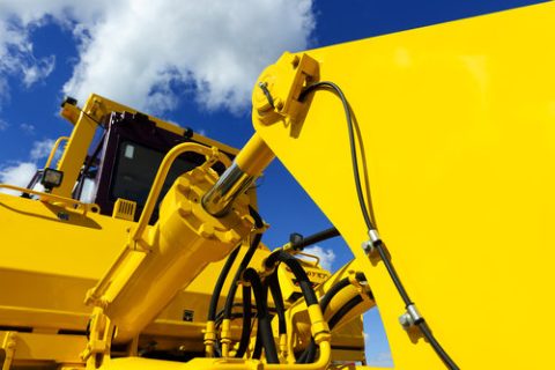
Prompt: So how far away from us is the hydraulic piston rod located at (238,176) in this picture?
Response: It's roughly 3.50 m from the lens.

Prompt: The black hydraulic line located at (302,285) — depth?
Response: About 3.29 m.

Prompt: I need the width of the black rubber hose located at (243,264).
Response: Roughly 0.04 m.

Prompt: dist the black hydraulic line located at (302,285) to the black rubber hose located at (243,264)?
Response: Estimated: 0.47 m.

